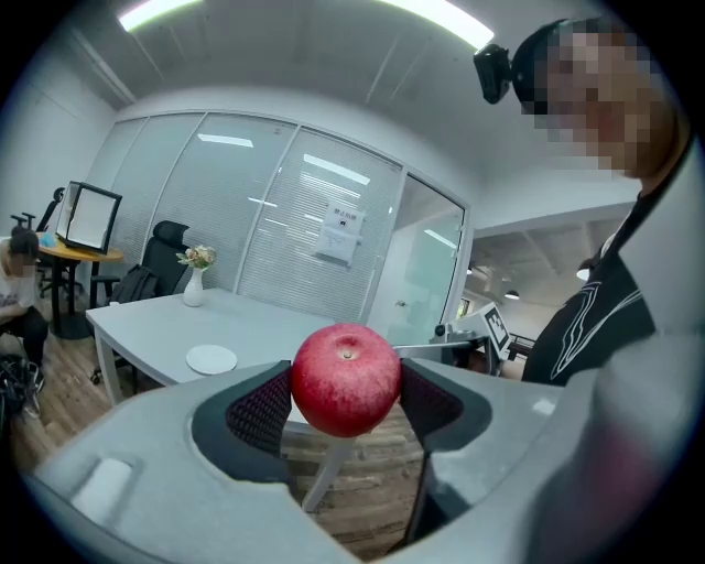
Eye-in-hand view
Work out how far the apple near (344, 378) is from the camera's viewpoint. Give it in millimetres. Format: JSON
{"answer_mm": 72}

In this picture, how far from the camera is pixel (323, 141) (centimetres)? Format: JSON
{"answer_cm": 131.4}

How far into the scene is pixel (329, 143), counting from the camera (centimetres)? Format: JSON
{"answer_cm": 133.0}

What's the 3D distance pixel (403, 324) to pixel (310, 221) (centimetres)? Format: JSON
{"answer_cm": 138.7}

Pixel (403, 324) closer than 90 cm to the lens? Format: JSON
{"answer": false}

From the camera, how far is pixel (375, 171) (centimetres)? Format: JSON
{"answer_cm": 144.8}

